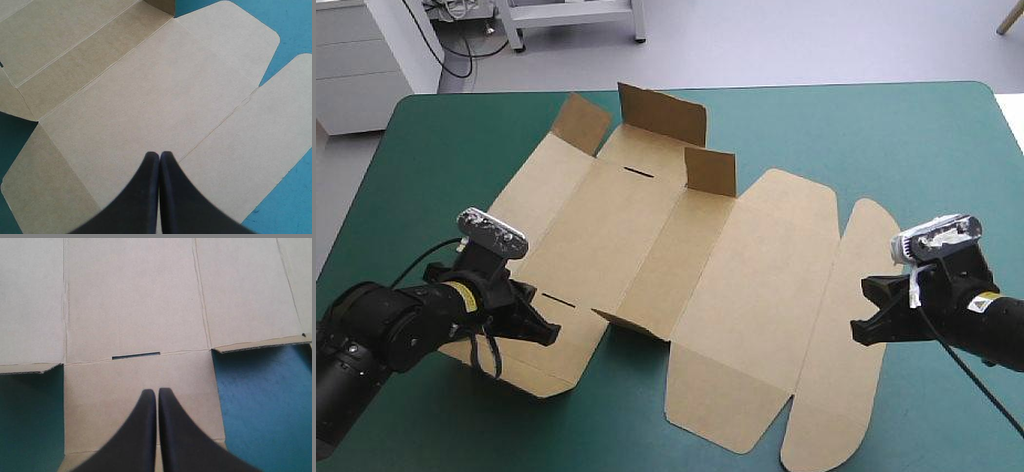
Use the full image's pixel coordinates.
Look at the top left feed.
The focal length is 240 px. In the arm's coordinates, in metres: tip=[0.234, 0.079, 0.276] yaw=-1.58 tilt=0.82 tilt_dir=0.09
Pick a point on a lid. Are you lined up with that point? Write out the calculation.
Lid: pixel (145, 97)
Spot straight below the gripper: (171, 201)
Gap right in the picture ≈ -0.037 m
Gap up in the picture ≈ 0.147 m
Picture right, in the arm's axes = (cos(yaw), sin(yaw)) = (cos(-1.58), sin(-1.58)) = (-0.009, -1.000)
Picture up, in the arm's axes = (-sin(yaw), cos(yaw)) = (1.000, -0.009)
Move = gap right · picture right + gap up · picture up = -0.037 · (-0.009, -1.000) + 0.147 · (1.000, -0.009) = (0.147, 0.036) m
New position = tip + move = (0.234, 0.079) + (0.147, 0.036) = (0.381, 0.115) m
Distance to move = √(0.147² + 0.036²) = 0.151 m
Lined up (within 0.02 m)? 0.151 ≥ 0.02, so no
